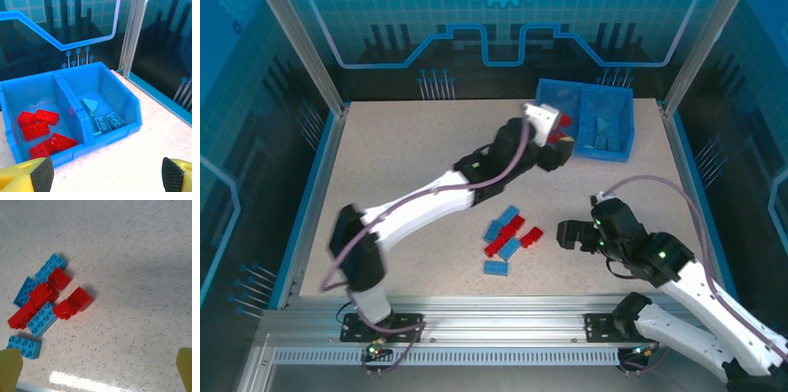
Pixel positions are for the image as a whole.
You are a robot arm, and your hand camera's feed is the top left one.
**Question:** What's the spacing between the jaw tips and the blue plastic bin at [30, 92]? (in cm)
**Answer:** 44.4

